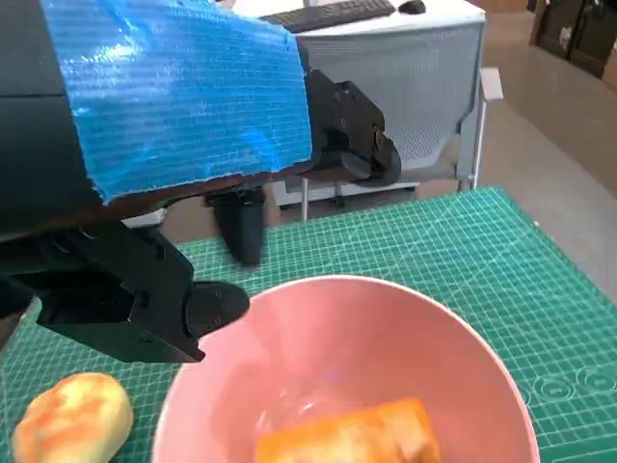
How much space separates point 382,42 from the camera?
824mm

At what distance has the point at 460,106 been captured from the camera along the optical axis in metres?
0.901

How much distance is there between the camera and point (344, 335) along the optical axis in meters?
0.284

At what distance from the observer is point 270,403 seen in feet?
0.905

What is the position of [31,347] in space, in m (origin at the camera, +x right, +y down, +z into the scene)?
(-0.281, 0.116, 0.381)

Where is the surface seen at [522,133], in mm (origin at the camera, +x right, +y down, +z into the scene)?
(1155, -539, 2018)

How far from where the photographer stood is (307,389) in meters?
0.288

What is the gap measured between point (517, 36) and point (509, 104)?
1447 millimetres

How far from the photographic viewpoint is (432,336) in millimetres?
249

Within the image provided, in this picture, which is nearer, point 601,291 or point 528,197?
point 601,291

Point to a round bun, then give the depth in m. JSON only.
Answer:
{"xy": [72, 420], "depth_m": 0.267}

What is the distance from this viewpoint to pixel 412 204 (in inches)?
18.95

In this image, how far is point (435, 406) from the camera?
24.9 centimetres

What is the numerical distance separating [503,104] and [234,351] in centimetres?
255.3

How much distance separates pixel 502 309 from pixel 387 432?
176 millimetres

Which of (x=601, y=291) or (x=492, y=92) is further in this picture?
(x=492, y=92)

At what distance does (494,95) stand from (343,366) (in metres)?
0.908
